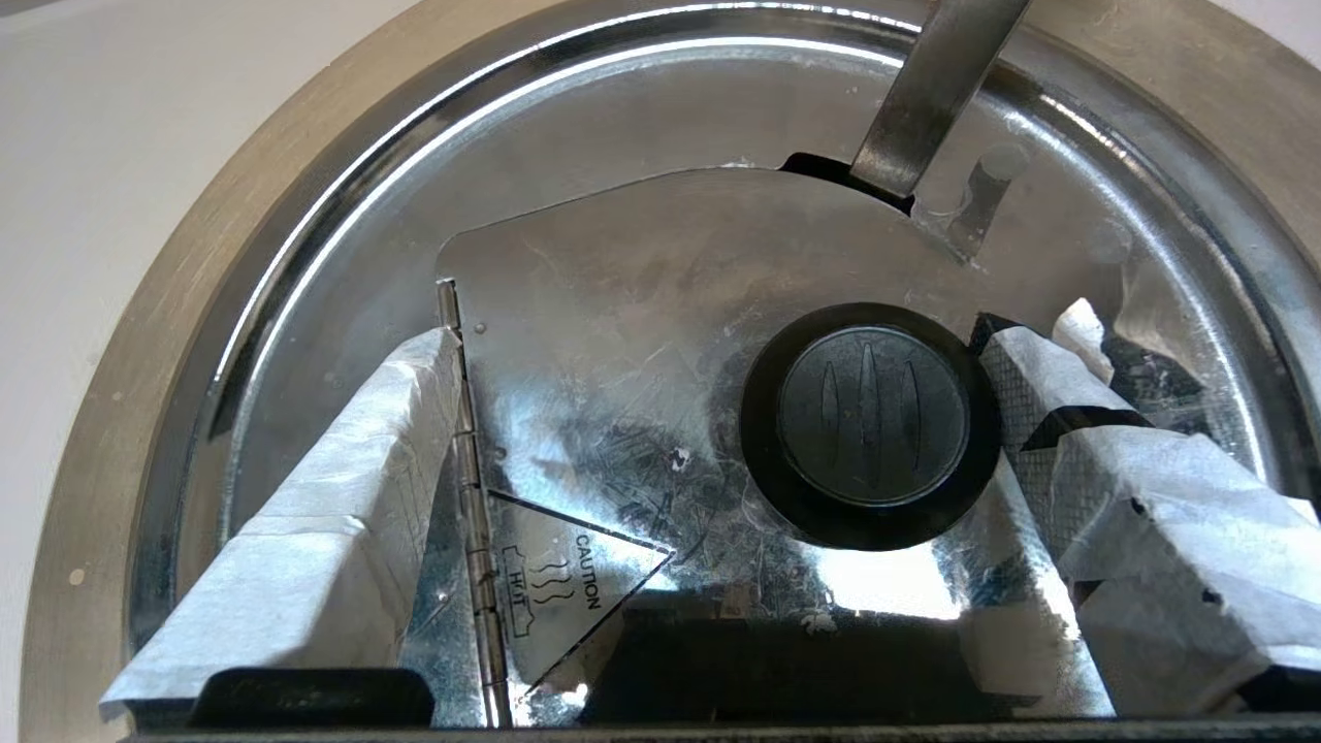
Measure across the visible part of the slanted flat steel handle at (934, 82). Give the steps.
Actual size: about 1.5 cm
Opposite edges: (903, 64), (967, 103)
Size in pixels = sqrt((967 - 903)^2 + (103 - 64)^2) = 75 px
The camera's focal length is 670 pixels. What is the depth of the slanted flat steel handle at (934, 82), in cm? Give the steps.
Depth = focal length * actual size / size in pixels = 670 * 1.5 / 75 = 13.4 cm
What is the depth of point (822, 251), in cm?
14.5
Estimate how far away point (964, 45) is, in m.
0.122
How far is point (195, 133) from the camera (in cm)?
18.5
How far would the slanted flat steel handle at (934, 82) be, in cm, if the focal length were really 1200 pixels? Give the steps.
Depth = focal length * actual size / size in pixels = 1200 * 1.5 / 75 = 24.0 cm
